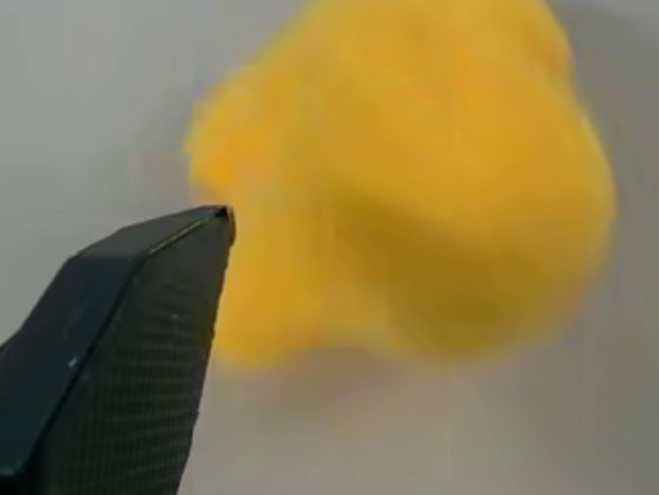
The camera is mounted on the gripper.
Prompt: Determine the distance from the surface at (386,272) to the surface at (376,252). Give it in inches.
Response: 0.2 inches.

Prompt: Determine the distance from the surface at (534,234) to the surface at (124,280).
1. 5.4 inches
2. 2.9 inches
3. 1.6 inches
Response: 2

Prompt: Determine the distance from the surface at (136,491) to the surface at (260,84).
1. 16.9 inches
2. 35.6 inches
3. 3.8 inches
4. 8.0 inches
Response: 3

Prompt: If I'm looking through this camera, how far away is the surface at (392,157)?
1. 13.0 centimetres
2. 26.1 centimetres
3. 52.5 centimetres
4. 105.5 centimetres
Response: 1

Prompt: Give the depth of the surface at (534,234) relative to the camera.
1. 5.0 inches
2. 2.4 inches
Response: 1

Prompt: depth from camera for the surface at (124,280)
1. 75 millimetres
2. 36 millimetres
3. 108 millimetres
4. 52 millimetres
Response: 1

